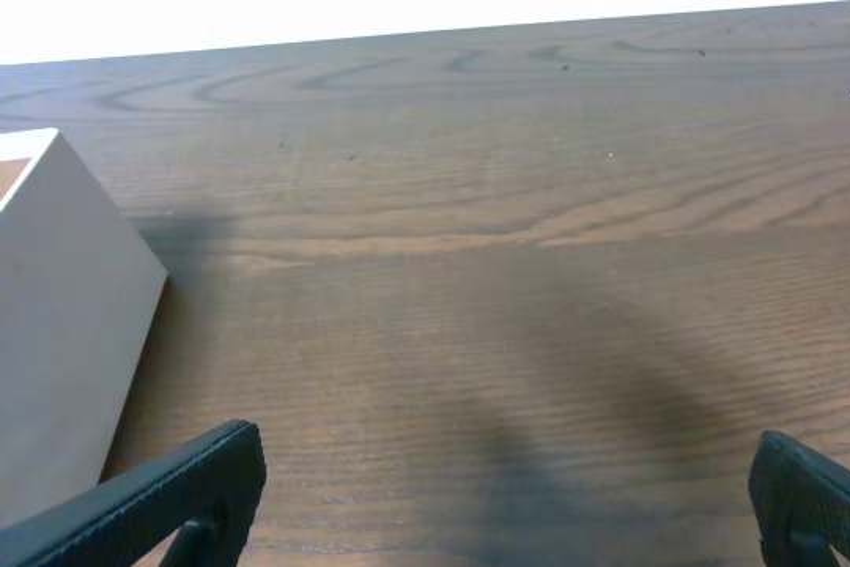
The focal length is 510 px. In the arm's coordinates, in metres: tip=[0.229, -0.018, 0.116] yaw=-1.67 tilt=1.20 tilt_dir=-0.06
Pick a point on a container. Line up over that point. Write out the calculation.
Container: pixel (63, 315)
Going straight down, the gripper lands: below the picture
Gap right in the picture ≈ -0.188 m
Gap up in the picture ≈ 0.094 m
Picture right, in the arm's axes = (cos(yaw), sin(yaw)) = (cos(-1.67), sin(-1.67)) = (-0.099, -0.995)
Picture up, in the arm's axes = (-sin(yaw), cos(yaw)) = (0.995, -0.099)
Move = gap right × picture right + gap up × picture up = -0.188 × (-0.099, -0.995) + 0.094 × (0.995, -0.099) = (0.112, 0.178) m
New position = tip + move = (0.229, -0.018) + (0.112, 0.178) = (0.341, 0.160) m
Length of the move = √(0.112² + 0.178²) = 0.210 m
Already lined up (within 0.02 m)? 0.210 ≥ 0.02, so no
